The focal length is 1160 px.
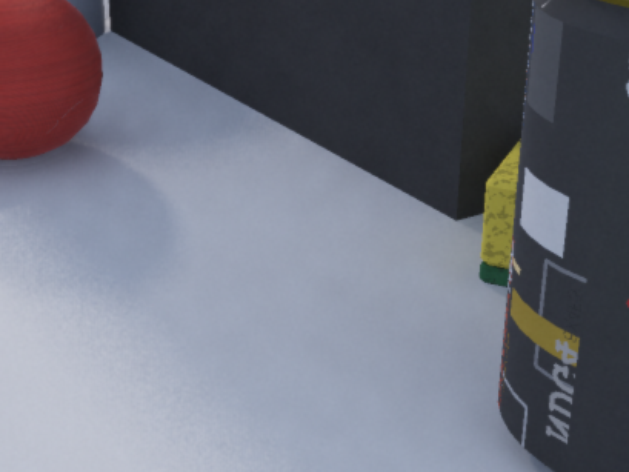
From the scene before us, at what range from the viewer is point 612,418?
0.834 ft

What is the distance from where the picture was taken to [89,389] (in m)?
0.31

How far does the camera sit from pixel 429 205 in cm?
42.2

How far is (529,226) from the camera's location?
26.0 centimetres

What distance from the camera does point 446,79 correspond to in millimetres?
397

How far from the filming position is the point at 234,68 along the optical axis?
0.53 m

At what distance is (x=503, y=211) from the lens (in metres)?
0.35

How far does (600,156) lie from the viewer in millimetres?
235

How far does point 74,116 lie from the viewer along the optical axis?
0.44 metres
